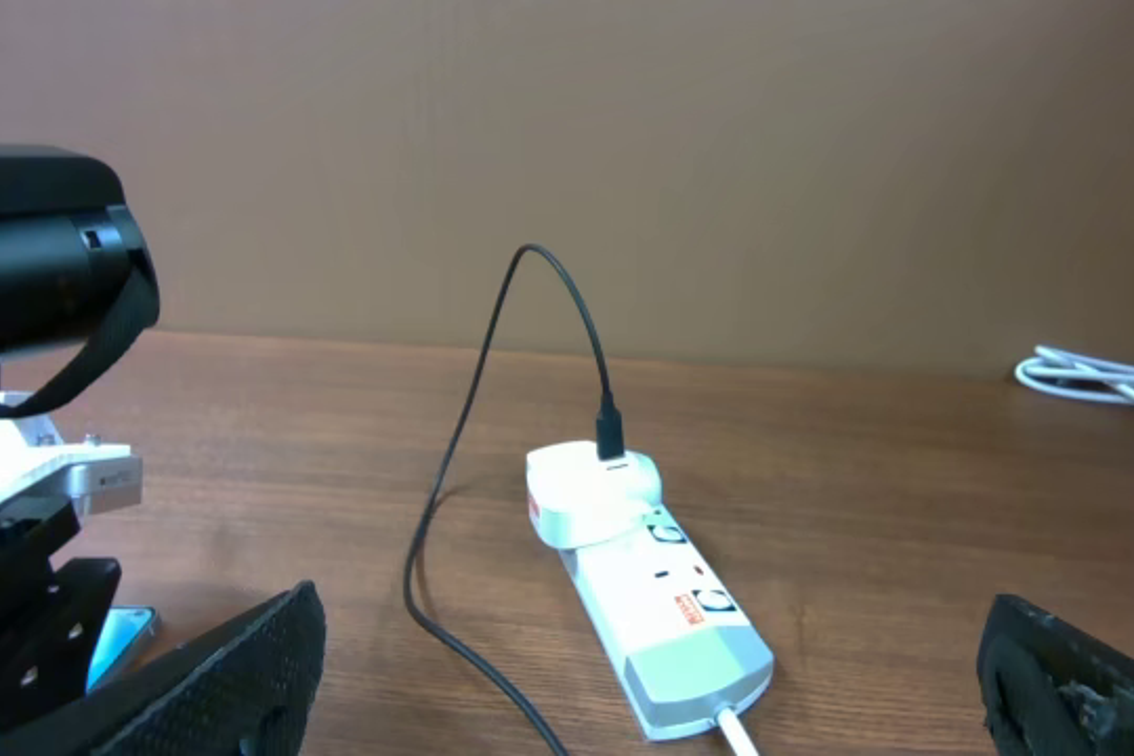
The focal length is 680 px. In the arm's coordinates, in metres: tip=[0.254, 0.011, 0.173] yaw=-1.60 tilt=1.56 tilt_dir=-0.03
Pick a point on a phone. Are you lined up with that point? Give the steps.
Phone: at (135, 620)
Going straight down, the gripper lands: below the picture
Gap right in the picture: about -0.236 m
Gap up in the picture: about 0.167 m
Picture right, in the arm's axes = (cos(yaw), sin(yaw)) = (cos(-1.60), sin(-1.60)) = (-0.029, -1.000)
Picture up, in the arm's axes = (-sin(yaw), cos(yaw)) = (1.000, -0.029)
Move = gap right * picture right + gap up * picture up = -0.236 * (-0.029, -1.000) + 0.167 * (1.000, -0.029) = (0.174, 0.231) m
Goal = tip + move = (0.254, 0.011) + (0.174, 0.231) = (0.428, 0.242) m
Length of the move = sqrt(0.174^2 + 0.231^2) = 0.289 m
Lined up (within 0.02 m)? 0.289 >= 0.02, so no
